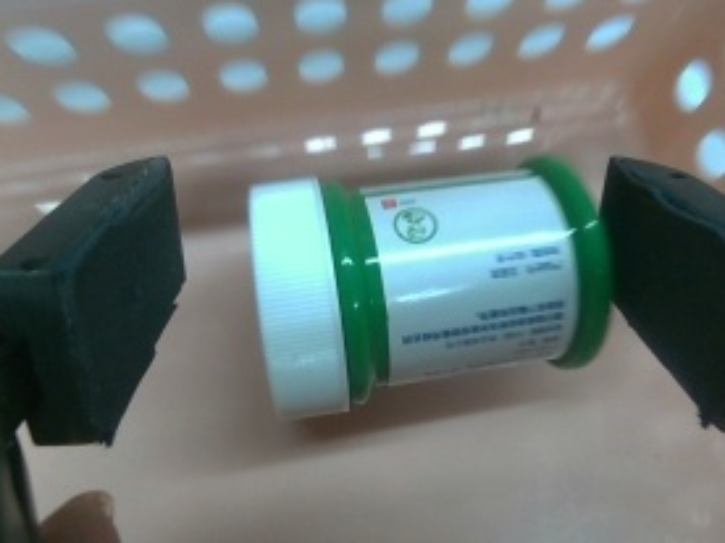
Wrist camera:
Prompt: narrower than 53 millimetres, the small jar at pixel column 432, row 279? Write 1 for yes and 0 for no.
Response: 1

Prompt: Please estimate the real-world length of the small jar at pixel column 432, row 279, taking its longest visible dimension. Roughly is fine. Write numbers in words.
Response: fifty-three millimetres

